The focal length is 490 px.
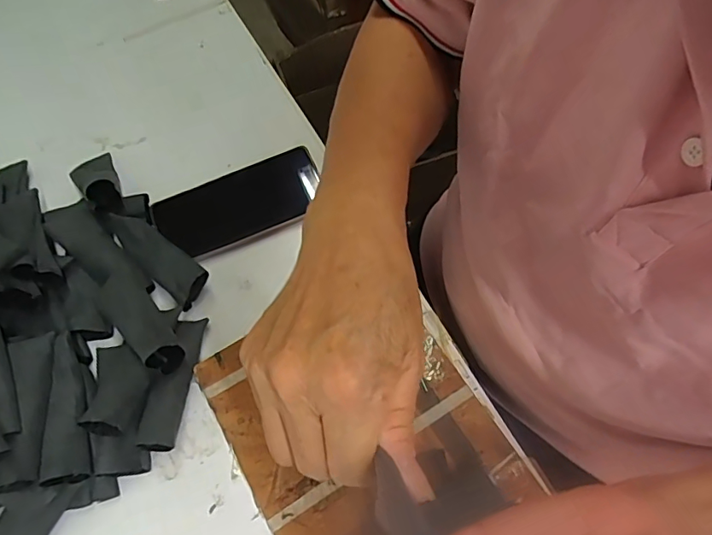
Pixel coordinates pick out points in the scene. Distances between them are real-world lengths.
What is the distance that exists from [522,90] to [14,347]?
38.1 centimetres

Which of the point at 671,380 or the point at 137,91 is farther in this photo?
the point at 137,91

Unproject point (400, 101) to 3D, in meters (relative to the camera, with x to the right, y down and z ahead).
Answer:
(0.025, -0.093, 0.272)

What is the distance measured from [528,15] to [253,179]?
31.8 centimetres

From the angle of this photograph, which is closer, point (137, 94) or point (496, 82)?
point (496, 82)

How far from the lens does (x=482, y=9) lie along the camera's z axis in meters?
0.250

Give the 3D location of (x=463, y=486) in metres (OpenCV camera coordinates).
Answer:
(0.077, 0.158, 0.350)

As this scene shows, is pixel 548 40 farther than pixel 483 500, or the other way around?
pixel 483 500

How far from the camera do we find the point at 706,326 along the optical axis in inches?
8.65

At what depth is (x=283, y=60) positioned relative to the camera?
92.6cm

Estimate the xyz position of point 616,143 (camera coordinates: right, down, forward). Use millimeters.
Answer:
(115, -55, 214)

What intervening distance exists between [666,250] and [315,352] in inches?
6.62

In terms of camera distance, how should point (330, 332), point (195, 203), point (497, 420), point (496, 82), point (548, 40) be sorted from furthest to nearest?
point (195, 203) → point (497, 420) → point (496, 82) → point (548, 40) → point (330, 332)

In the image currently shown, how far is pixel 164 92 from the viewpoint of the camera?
540mm

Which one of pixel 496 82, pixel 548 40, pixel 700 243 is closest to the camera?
pixel 700 243

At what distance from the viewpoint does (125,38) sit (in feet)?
1.899

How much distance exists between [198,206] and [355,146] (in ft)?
0.936

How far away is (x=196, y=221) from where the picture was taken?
1.631 ft

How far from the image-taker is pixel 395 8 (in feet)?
0.964

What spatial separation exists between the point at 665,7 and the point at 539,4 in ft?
0.186

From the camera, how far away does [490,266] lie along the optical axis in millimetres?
336

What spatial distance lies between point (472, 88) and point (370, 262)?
0.495ft

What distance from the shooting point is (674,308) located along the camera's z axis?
22.5 centimetres
